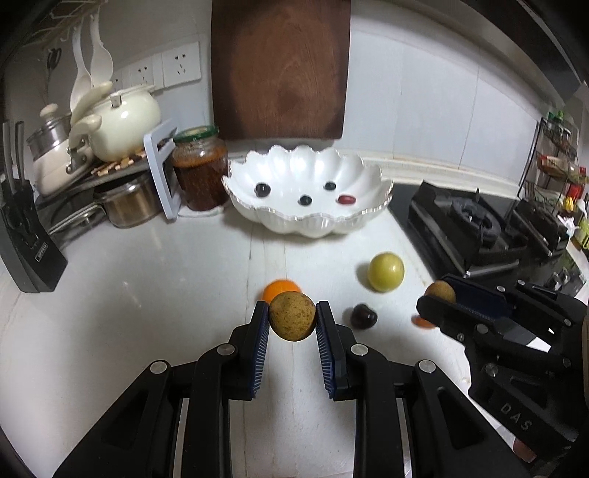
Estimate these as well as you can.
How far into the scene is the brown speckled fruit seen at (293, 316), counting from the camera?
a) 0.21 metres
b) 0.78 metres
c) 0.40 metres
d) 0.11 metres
d
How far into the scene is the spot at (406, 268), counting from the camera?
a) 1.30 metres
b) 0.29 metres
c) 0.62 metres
b
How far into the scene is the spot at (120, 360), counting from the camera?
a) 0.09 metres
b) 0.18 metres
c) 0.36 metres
b
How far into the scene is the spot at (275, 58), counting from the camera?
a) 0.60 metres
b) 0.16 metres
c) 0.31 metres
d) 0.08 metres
c
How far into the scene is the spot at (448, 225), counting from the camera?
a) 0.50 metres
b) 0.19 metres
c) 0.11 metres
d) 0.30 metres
d
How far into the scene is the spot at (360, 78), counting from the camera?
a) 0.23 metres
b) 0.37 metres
b
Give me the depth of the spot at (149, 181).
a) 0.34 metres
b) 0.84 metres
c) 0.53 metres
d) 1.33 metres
a
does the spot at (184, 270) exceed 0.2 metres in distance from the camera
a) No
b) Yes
b
